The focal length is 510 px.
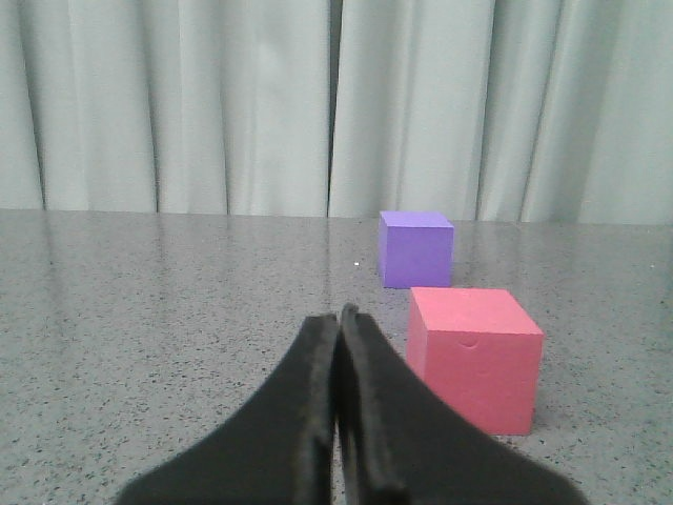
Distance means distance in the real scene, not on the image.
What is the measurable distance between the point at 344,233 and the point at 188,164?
0.779ft

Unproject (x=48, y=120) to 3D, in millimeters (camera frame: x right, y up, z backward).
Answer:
(-392, 147, -706)

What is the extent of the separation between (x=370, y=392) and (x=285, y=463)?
0.075 ft

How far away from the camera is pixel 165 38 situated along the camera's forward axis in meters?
0.688

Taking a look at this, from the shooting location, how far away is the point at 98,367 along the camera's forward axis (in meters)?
0.341

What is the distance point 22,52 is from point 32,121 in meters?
0.089

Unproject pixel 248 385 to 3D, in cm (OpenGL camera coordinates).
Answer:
(-5.6, -9.8, -32.4)

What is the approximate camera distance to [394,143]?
72.7 centimetres

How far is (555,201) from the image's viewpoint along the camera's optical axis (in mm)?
735

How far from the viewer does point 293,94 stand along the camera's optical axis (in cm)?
69.9

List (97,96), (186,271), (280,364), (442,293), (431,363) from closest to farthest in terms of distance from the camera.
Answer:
(280,364) → (431,363) → (442,293) → (186,271) → (97,96)

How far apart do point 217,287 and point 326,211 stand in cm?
28.9

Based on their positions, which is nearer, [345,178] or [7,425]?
[7,425]

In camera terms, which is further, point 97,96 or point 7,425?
point 97,96

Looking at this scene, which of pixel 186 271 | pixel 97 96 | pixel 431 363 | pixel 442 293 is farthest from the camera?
pixel 97 96

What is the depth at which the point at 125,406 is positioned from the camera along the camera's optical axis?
0.301 meters

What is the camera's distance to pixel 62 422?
0.939ft

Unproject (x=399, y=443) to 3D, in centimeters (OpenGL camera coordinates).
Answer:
(0.8, -2.8, -6.7)

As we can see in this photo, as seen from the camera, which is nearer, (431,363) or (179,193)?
(431,363)

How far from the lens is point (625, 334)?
40.9cm

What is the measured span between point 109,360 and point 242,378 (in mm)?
94

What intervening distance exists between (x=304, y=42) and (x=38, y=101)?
0.367 m

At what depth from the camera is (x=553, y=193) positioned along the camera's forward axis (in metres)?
0.729
